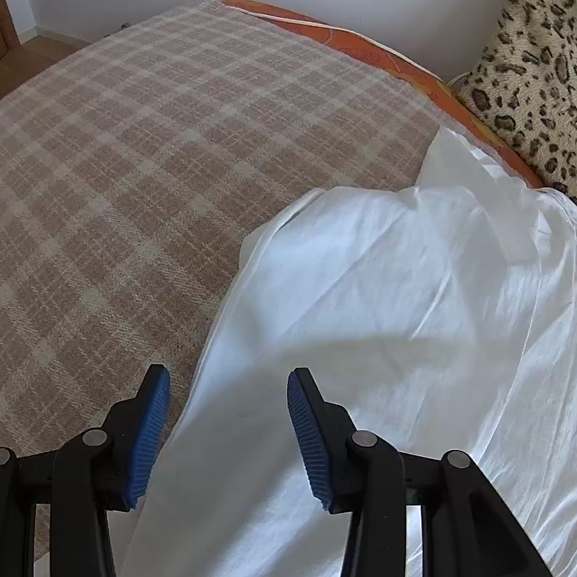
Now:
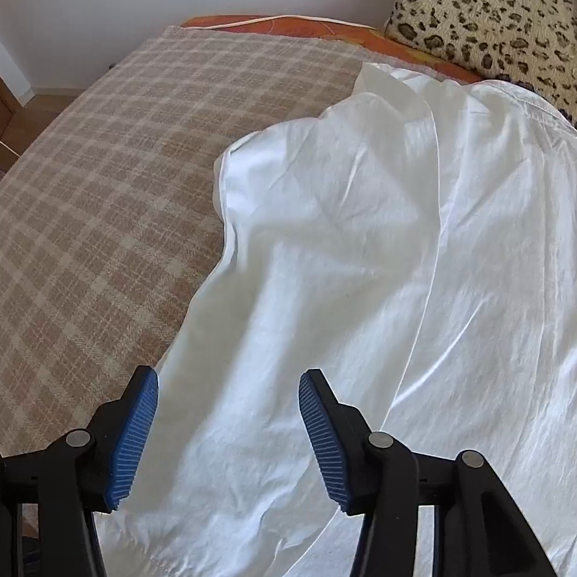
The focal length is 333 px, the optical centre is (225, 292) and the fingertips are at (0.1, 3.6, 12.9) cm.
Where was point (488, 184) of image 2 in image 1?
[535, 328]
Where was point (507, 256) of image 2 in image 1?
[531, 418]
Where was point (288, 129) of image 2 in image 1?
[363, 207]
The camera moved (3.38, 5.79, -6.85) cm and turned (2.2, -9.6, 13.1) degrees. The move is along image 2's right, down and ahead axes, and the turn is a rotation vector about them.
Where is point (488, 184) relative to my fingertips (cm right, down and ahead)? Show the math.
In image 1: (535, 328)
Lens distortion: too large to triangulate
Depth by eye ≈ 17.7 cm
Right of the camera ≈ 19.2 cm
Down from the camera ≈ -7.9 cm
From the fingertips = (right, down, depth) - fingertips = (19.2, -7.9, 17.7) - (0.1, 3.6, 12.9) = (19.1, -11.5, 4.8) cm
Is that point where the fingertips would close? no
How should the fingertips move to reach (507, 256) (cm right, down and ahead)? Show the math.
In image 1: (531, 418)
Lens distortion: too large to triangulate
Depth by eye ≈ 15.2 cm
Right of the camera ≈ 17.7 cm
Down from the camera ≈ -2.3 cm
From the fingertips = (right, down, depth) - fingertips = (17.7, -2.3, 15.2) - (0.1, 3.6, 12.9) = (17.6, -5.9, 2.3) cm
Is that point where the fingertips would close? no
